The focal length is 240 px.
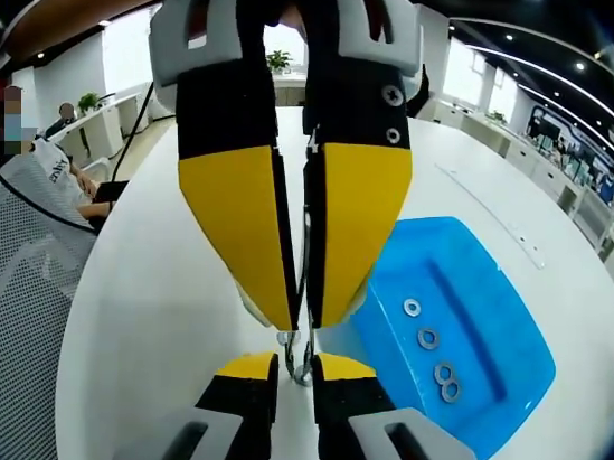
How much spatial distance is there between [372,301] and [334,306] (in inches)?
3.04

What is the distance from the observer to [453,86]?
3359 millimetres

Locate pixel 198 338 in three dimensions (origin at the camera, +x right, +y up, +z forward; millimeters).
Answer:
(-75, -74, 138)

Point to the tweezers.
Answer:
(309, 348)

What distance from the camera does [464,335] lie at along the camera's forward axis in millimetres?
148

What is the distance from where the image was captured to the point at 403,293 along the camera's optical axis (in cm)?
17.9

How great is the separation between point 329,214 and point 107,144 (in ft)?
11.729

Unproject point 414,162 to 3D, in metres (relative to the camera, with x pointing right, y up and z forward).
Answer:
(0.207, 0.132, 0.412)

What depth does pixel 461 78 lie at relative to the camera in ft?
10.661

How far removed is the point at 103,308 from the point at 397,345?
0.733ft

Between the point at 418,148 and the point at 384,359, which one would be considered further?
the point at 418,148

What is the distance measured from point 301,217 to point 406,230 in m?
0.115

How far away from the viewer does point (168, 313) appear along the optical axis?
5.86 inches

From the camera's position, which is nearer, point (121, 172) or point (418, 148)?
point (418, 148)

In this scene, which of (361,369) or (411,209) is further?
(411,209)

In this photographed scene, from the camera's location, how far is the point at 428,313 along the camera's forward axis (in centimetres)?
16.4

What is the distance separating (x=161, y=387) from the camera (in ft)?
0.346

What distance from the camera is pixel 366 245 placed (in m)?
0.052
